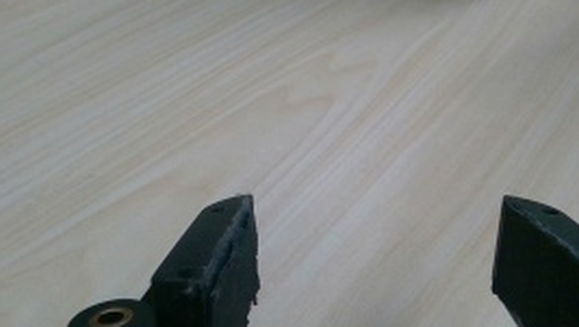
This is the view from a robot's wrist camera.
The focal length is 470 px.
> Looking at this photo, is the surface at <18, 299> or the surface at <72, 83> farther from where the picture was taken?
the surface at <72, 83>
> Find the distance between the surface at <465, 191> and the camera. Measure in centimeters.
about 20.3 cm
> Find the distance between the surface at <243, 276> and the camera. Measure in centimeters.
about 9.0 cm
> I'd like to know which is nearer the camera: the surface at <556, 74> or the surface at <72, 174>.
the surface at <72, 174>
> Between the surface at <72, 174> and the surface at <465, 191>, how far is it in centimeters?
about 16.8 cm
